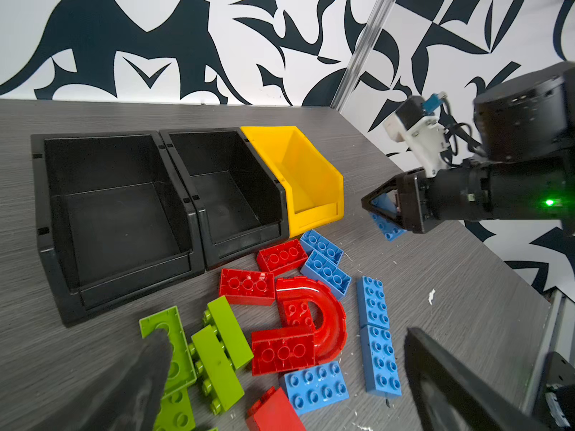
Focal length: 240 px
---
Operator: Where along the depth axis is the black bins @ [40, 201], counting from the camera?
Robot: 20.7 cm
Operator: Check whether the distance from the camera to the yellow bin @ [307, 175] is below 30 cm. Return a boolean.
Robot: false
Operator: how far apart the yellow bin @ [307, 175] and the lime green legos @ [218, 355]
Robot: 30.4 cm
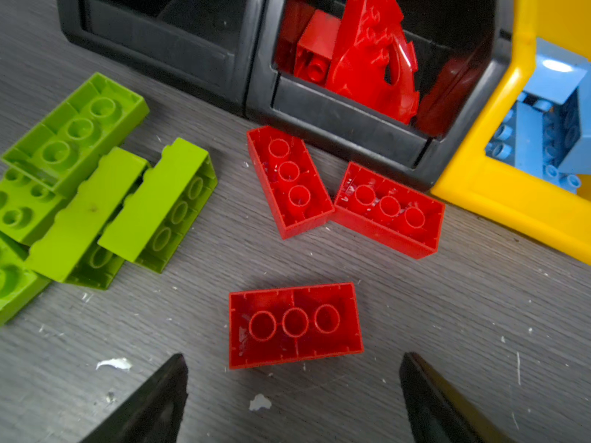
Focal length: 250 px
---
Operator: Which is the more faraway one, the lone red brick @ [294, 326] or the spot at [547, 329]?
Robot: the spot at [547, 329]
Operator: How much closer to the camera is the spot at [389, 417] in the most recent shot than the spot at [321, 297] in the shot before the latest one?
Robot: 18.8 cm
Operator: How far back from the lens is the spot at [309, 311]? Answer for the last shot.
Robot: 13.7 cm
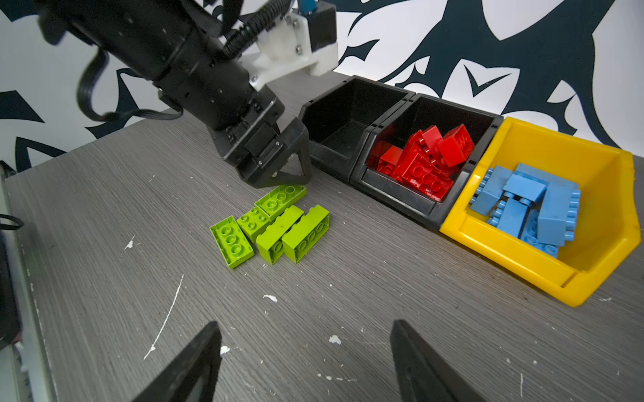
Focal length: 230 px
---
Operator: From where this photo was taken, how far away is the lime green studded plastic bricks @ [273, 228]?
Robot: 26.3 cm
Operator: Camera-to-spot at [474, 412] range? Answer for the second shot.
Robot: 6.3 cm
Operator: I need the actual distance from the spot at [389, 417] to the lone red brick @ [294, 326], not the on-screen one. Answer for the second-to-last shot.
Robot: 7.0 cm
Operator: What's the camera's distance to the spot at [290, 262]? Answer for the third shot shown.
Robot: 26.9 cm
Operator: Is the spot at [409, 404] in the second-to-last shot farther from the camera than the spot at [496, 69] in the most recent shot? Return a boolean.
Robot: false
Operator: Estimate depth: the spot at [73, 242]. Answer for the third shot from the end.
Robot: 27.0 cm
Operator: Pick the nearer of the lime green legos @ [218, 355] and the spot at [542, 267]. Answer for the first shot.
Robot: the lime green legos @ [218, 355]
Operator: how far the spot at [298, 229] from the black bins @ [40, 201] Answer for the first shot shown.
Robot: 27.8 cm
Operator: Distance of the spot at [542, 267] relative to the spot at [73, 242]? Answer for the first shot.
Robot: 86.6 cm
